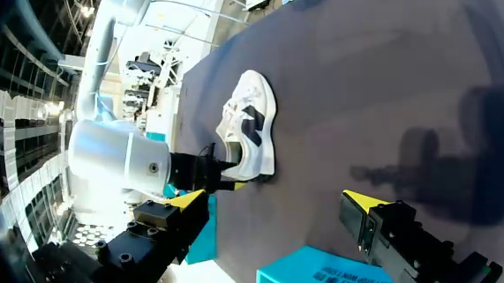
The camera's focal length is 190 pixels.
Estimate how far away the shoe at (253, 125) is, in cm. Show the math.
Real size: about 13.1 cm
Edges: (218, 124), (272, 126)
Size in the image = sqrt((272 - 218)^2 + (126 - 124)^2) = 54 px
Depth = focal length * real size / size in the image = 190 * 13.1 / 54 = 46.1 cm
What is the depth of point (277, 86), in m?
0.478
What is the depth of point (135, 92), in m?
4.805
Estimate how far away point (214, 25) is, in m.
2.888
